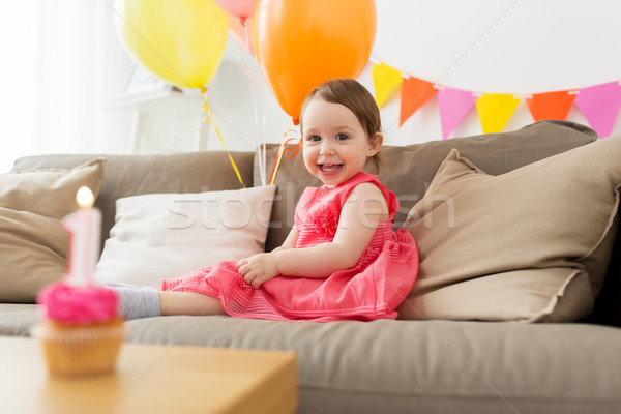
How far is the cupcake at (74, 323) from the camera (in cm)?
36.0
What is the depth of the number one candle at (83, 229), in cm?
34.9
